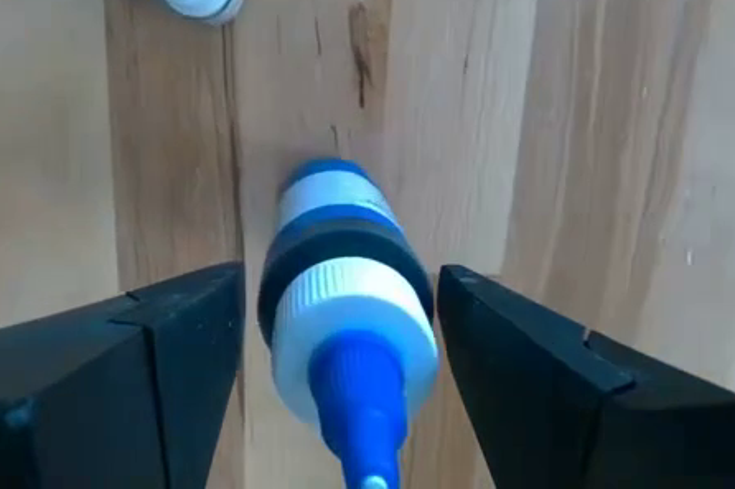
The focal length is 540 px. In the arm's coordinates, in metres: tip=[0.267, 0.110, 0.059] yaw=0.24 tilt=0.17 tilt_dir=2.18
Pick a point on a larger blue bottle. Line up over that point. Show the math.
Larger blue bottle: at (328, 307)
Where the gripper would land: (350, 284)
Error right in the picture ≈ -0.005 m
Error up in the picture ≈ 0.008 m (measured in the arm's xy plane; from this camera angle, the point appears below the landing spot)
Picture right, in the arm's axes = (cos(yaw), sin(yaw)) = (cos(0.24), sin(0.24)) = (0.971, 0.238)
Picture up, in the arm's axes = (-sin(yaw), cos(yaw)) = (-0.238, 0.971)
Move = error right × picture right + error up × picture up = -0.005 × (0.971, 0.238) + 0.008 × (-0.238, 0.971) = (-0.007, 0.007) m
Goal = tip + move = (0.267, 0.110) + (-0.007, 0.007) = (0.260, 0.117) m
Distance to move = √((-0.007)² + 0.007²) = 0.010 m
Lined up to begin with (within 0.02 m)? 0.010 < 0.02, so yes
